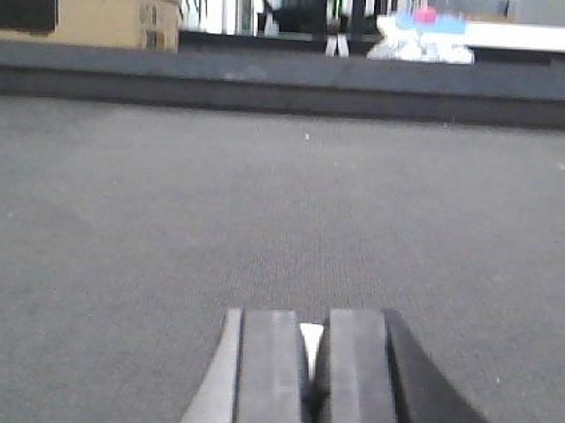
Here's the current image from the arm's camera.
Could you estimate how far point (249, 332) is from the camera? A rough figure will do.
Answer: 10cm
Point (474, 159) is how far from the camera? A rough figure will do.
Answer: 76cm
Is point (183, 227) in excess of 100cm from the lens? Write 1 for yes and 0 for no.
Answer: 0
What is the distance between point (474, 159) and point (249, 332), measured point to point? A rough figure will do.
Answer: 70cm
